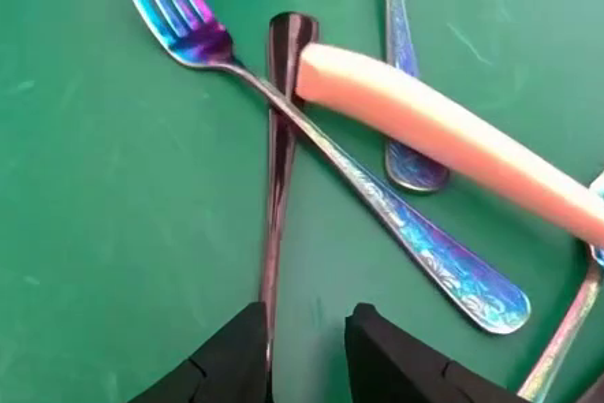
Query: Along the camera's left-right direction, which way would the cream-handled fork at [450, 137] have to move to get closer to the dark fork at [279, 164]: right or left?
(A) left (B) right
Result: (A) left
Query: Which side of the frame, left or right, would you cut away to lose the dark fork at [279, 164] while keeping the rainbow fork at [406, 230]?
(A) left (B) right
Result: (A) left
Query: With y measured upward from the image's bottom edge, is the y of the rainbow fork at [406, 230] less than the y of the cream-handled fork at [450, 137]?
(A) no (B) yes
Result: (B) yes
